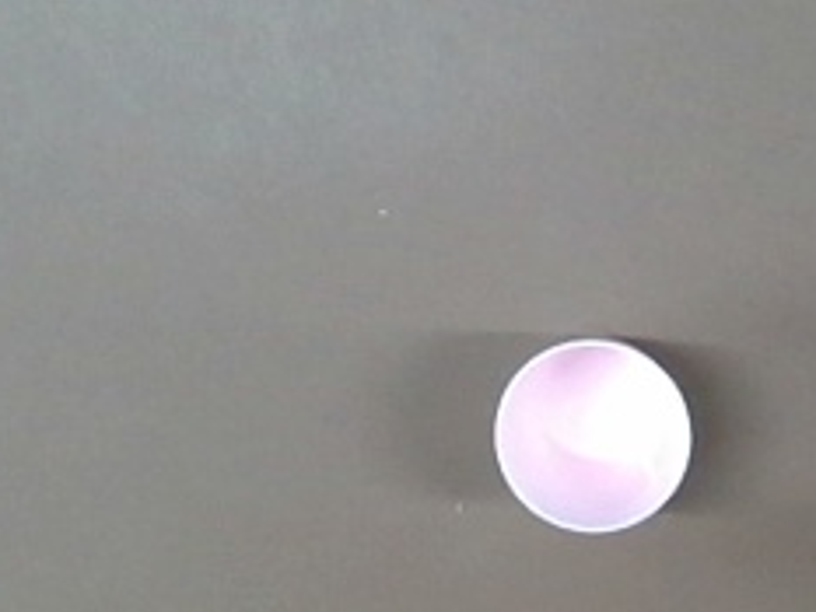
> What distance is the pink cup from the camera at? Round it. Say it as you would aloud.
Fifty-nine centimetres
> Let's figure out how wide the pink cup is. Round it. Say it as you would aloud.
Nine centimetres
